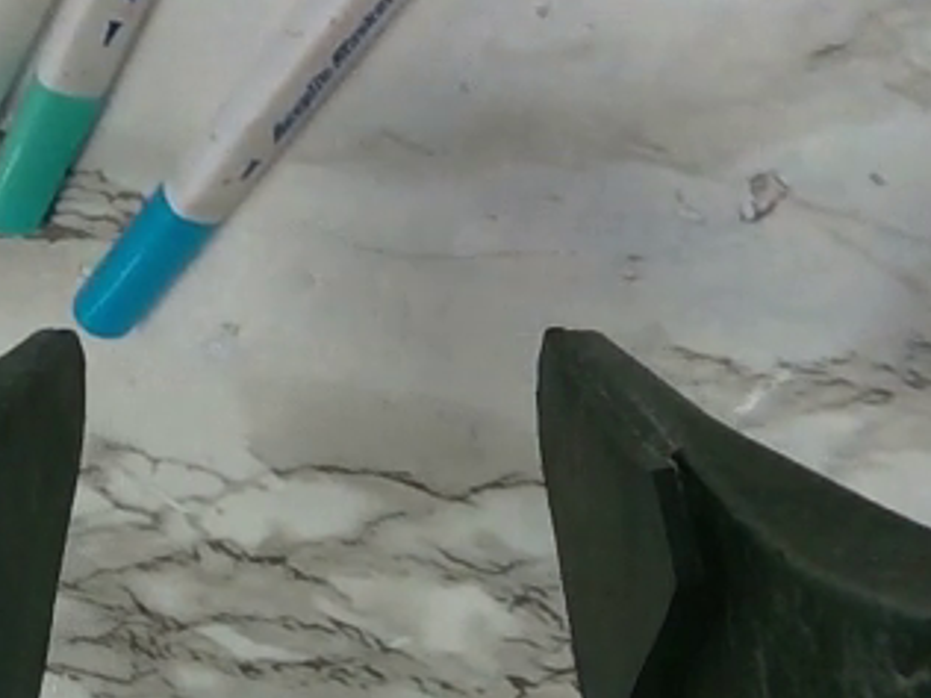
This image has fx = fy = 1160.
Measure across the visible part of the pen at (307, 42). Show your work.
Actual size ≈ 1.3 cm
Edges: (287, 26), (346, 74)
Size in the image = √((346 − 287)² + (74 − 26)²) = 76 px
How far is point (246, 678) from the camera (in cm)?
23.6
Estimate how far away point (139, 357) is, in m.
0.221
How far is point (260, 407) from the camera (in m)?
0.219
